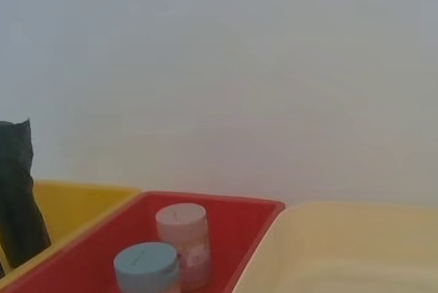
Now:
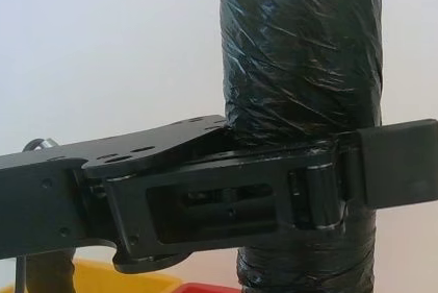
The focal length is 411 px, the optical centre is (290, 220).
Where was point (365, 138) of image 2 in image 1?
moved
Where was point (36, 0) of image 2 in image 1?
out of view
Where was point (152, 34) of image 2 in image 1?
out of view
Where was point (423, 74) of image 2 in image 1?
out of view
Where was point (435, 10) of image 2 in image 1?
out of view
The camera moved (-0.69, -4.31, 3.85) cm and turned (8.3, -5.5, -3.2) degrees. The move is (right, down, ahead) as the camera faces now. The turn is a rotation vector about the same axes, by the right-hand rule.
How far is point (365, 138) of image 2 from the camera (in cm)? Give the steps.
Same point in image 1: it moved, so can't triangulate
Depth ~ 9.4 cm
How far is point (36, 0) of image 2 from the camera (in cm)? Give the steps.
Same point in image 1: out of view, so can't triangulate
Depth ~ 50.2 cm
